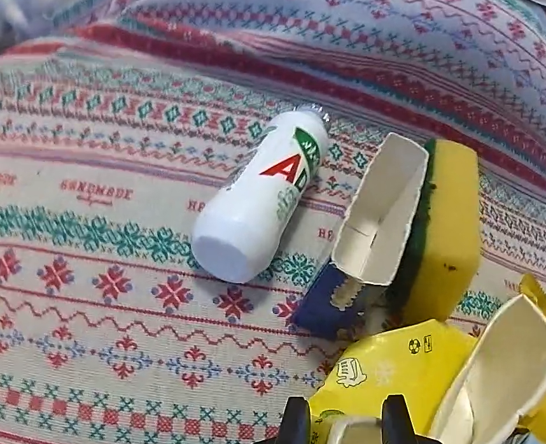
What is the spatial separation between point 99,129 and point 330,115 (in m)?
0.156

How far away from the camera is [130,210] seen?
18.7 cm

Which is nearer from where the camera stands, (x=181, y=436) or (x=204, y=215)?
(x=181, y=436)

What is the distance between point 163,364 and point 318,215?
0.116 meters

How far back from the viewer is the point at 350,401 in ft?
0.398

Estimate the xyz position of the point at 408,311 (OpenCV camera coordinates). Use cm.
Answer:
(6.1, 4.0, 16.4)

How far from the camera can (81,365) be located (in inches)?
5.51

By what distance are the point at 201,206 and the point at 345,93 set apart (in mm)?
152

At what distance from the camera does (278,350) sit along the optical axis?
0.547ft

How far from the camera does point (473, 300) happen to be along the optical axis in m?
0.217

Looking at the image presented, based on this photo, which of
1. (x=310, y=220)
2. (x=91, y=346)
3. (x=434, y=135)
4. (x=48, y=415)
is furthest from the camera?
(x=434, y=135)

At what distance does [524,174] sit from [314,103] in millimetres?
216

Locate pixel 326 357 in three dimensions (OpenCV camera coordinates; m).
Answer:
(0.024, 0.062, 0.170)

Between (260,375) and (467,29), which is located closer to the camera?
(260,375)

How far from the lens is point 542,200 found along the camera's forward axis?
32.3 centimetres

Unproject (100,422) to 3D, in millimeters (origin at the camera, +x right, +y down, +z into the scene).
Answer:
(-71, 72, 128)

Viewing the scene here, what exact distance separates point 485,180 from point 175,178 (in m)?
0.251

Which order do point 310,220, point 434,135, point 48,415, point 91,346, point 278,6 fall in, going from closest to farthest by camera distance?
point 48,415
point 91,346
point 310,220
point 278,6
point 434,135

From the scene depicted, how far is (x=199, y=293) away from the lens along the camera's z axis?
17.2 centimetres

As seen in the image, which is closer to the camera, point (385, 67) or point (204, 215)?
point (204, 215)

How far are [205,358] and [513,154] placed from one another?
32.2 centimetres

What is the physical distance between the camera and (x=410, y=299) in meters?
0.161

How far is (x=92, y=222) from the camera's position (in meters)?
0.178
